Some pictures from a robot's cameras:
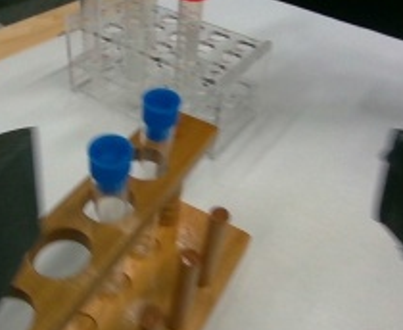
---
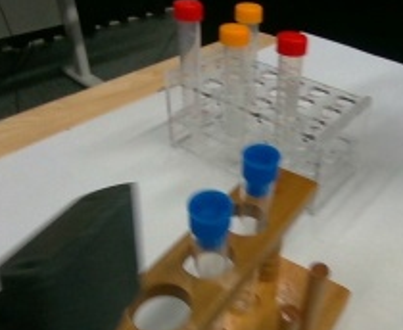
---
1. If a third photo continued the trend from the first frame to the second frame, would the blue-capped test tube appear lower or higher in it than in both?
Lower
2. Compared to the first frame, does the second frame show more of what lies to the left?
Yes
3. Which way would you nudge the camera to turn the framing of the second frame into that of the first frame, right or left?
Right
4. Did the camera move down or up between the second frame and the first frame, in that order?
Down
